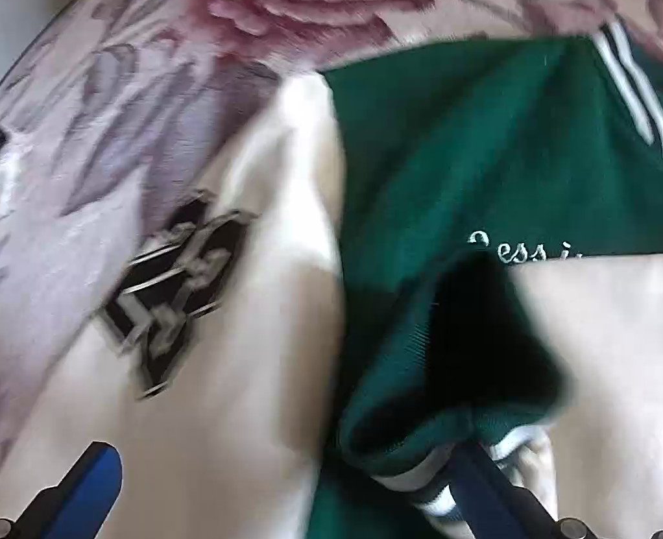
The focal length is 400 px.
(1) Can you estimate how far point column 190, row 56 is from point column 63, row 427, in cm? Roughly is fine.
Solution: 37 centimeters
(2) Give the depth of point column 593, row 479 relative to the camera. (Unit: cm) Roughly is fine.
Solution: 14 centimeters
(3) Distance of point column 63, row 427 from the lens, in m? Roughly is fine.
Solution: 0.21 meters
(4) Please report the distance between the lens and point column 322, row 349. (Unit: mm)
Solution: 168 millimeters
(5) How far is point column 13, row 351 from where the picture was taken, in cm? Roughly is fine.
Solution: 25 centimeters
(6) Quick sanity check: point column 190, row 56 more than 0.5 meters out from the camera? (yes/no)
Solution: No
